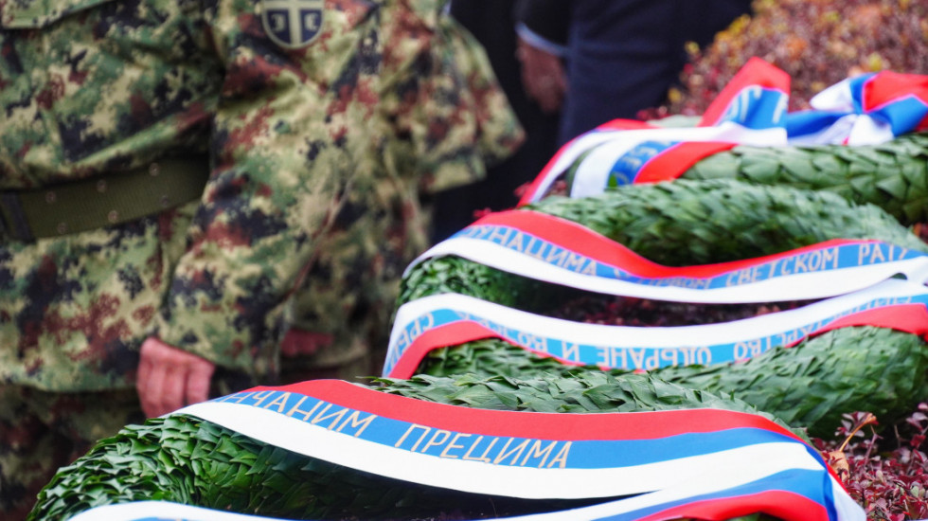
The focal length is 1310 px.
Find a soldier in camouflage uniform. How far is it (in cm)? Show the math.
Pixel: (395, 215)
Opposite edges: (301, 380), (483, 53)
Apparent size = √((483 - 301)² + (380 - 53)²) = 374 px
True size ≈ 52.0 cm
Distance = focal length × true size / apparent size = 1310 × 52.0 / 374 = 182.1 cm
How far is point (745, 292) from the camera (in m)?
1.119
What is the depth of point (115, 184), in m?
1.413
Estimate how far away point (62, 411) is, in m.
1.457
